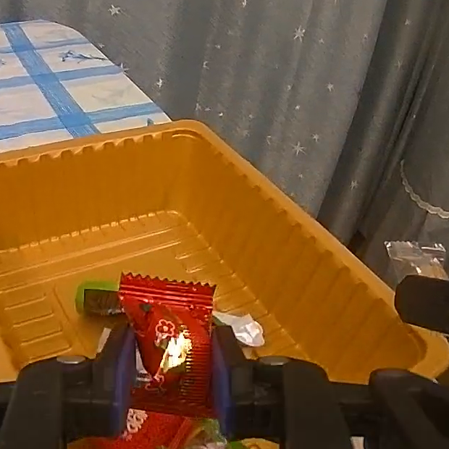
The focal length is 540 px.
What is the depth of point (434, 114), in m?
1.14
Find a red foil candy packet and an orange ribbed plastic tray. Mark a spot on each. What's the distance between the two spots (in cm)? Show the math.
Red foil candy packet: pixel (171, 316), depth ≈ 14.6 cm
Orange ribbed plastic tray: pixel (167, 202), depth ≈ 41.8 cm
Offset in the image plane ≈ 3.3 cm
Depth offset = 41.8 - 14.6 = 27.2 cm
Straight-line distance = sqrt(offset in the image plane^2 + depth offset^2) = sqrt(3.3^2 + 27.2^2) = 27.4 cm
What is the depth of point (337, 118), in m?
1.16
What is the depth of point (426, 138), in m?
1.18
